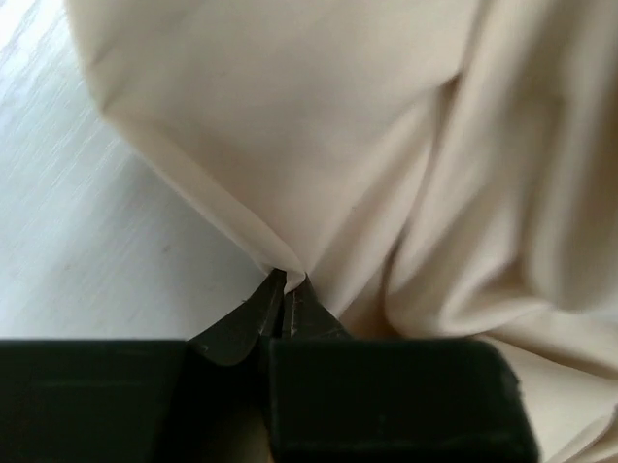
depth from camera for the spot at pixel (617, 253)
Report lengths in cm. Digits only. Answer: 15.1
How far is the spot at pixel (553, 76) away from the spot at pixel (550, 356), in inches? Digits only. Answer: 5.0
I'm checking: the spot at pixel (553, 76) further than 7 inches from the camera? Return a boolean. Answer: false
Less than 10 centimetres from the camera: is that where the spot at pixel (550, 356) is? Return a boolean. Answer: false
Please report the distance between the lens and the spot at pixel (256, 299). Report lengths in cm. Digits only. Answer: 10.9
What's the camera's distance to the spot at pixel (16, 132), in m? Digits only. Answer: 0.091
